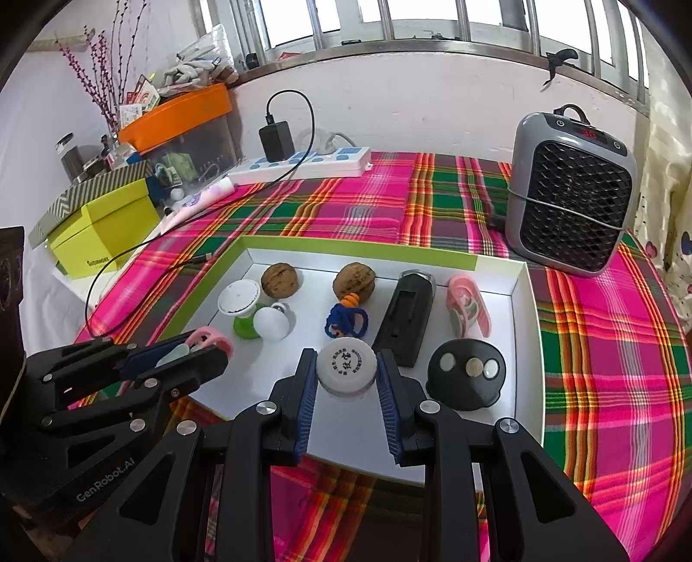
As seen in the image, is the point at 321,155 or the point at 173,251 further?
the point at 321,155

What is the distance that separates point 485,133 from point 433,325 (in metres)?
0.425

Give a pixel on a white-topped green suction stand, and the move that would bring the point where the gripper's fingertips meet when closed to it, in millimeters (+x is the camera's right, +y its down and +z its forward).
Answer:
(239, 303), offset (-72, -27, 42)

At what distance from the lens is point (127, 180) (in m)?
0.324

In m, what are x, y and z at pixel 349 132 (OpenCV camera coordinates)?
(0.010, -0.317, 0.472)

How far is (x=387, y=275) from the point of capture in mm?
203

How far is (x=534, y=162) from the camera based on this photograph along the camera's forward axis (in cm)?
14.0

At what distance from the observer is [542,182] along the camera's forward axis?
0.475 ft

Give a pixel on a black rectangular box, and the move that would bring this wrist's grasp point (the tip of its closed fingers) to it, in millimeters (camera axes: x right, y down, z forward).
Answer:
[405, 316], offset (36, -20, 31)

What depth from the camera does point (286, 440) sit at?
6.8 cm

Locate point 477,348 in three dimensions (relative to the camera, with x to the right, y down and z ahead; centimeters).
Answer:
(7.2, 3.2, 12.9)

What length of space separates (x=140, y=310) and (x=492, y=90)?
0.622 metres

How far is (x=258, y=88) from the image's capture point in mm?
436

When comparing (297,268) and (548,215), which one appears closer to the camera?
(548,215)

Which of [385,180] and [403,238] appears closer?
[403,238]

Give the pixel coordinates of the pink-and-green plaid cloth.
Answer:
[389, 208]

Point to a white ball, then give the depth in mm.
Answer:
(273, 324), 173 mm

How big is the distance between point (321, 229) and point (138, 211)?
36.0cm

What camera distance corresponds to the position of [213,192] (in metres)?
0.376

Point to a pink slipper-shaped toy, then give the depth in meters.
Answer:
[469,309], 0.156 meters

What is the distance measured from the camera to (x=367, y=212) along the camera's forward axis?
284 millimetres
